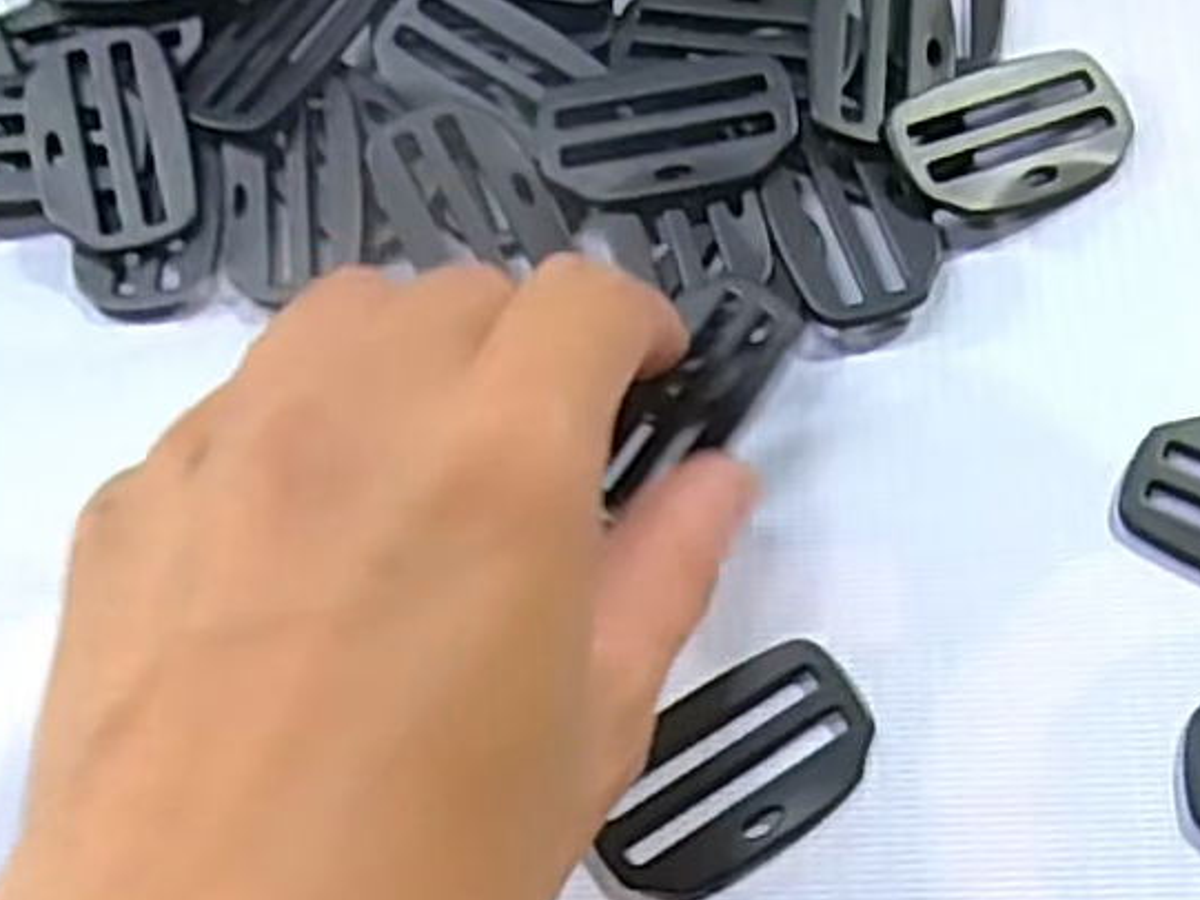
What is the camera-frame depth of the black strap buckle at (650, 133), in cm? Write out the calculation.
Edge pixels: (536, 158), (798, 113)
Real span across the view ≈ 4.8 cm
Span in pixels = √((798 - 536)² + (158 - 113)²) = 266 px
Focal length ≈ 1440 px
Distance = focal length × real span / span in pixels = 1440 × 4.8 / 266 = 26.0 cm
